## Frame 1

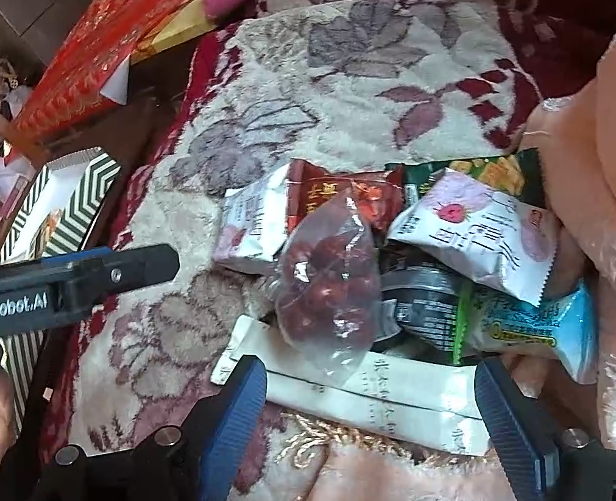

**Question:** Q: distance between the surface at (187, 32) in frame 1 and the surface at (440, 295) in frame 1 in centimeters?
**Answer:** 61.9

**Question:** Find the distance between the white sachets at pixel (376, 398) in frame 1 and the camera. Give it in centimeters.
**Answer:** 16.8

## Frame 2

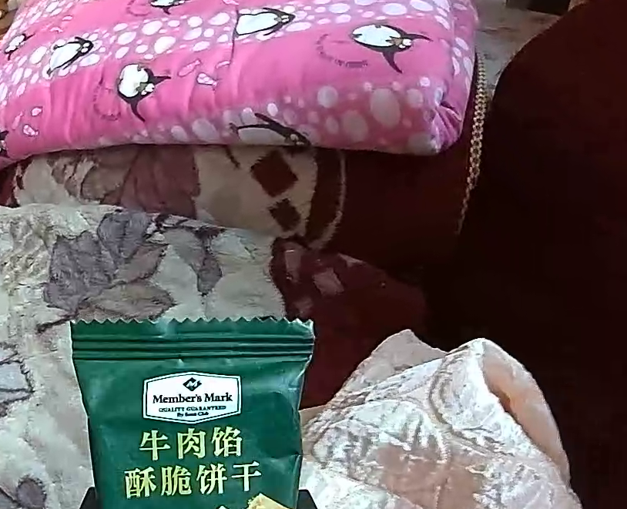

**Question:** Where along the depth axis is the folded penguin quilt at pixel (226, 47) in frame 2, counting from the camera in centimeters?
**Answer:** 34.8

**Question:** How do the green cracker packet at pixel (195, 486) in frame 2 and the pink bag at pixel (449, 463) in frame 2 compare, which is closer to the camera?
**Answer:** green cracker packet

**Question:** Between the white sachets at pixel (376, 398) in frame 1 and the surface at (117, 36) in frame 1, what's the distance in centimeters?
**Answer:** 109.7

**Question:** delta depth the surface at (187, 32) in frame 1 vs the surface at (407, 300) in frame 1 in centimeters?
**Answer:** 37.6

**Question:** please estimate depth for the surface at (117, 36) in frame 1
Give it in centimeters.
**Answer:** 82.2

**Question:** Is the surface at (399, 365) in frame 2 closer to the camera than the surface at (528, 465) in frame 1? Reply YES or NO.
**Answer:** NO.

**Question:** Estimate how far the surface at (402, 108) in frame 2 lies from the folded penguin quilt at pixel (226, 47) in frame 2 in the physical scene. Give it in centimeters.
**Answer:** 15.2

